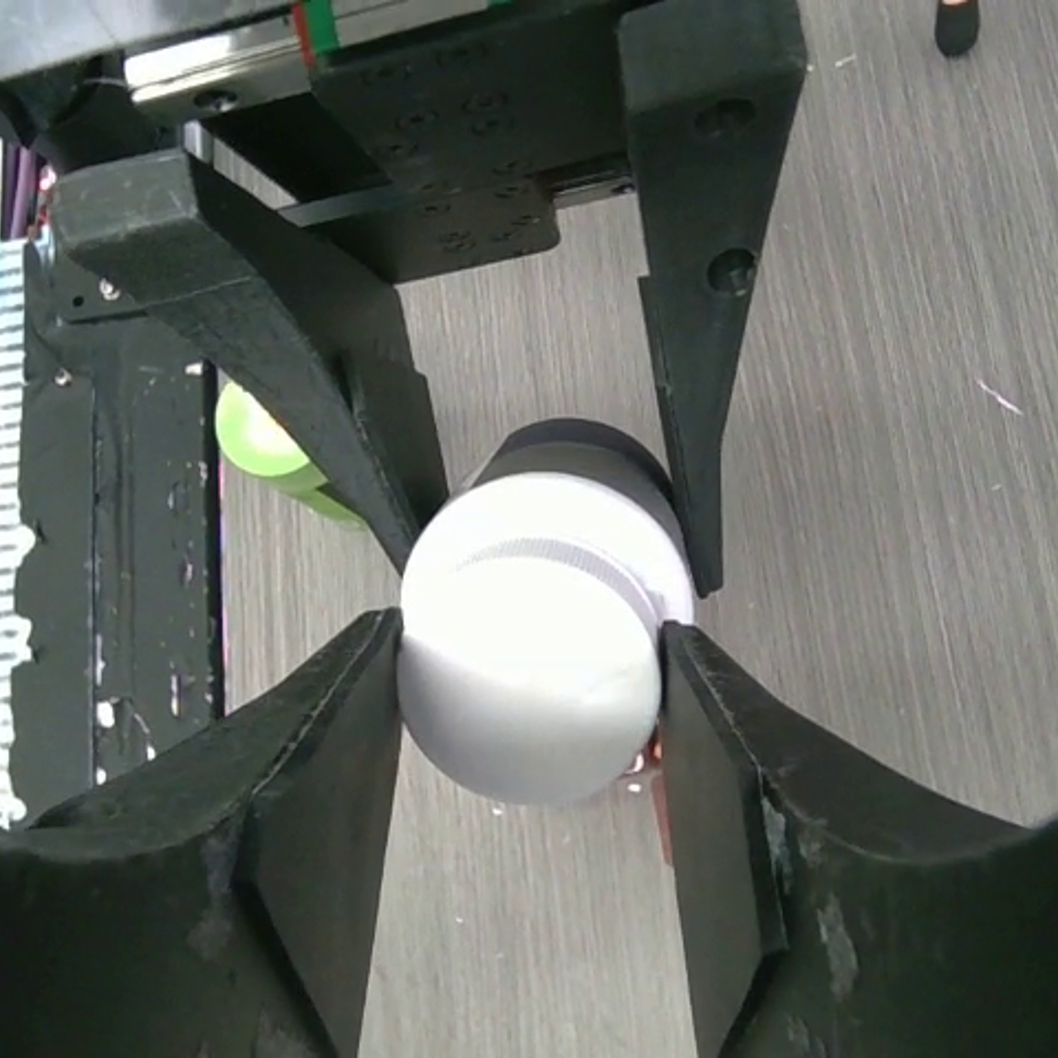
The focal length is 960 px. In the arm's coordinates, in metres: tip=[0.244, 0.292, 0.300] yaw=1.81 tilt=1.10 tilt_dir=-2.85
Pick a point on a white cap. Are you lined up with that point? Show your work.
White cap: at (549, 585)
Where the gripper would land if lowered straight down: (525, 639)
Offset right in the image ≈ 0.006 m
Offset up in the image ≈ 0.006 m
Image right, in the arm's axes = (cos(yaw), sin(yaw)) = (cos(1.81), sin(1.81)) = (-0.237, 0.972)
Image up, in the arm's axes = (-sin(yaw), cos(yaw)) = (-0.972, -0.237)
Move = offset right × image right + offset up × image up = 0.006 × (-0.237, 0.972) + 0.006 × (-0.972, -0.237) = (-0.007, 0.004) m
New position = tip + move = (0.244, 0.292) + (-0.007, 0.004) = (0.237, 0.296) m
Distance to move = √((-0.007)² + 0.004²) = 0.008 m
Lined up (within 0.02 m)? 0.008 < 0.02, so yes
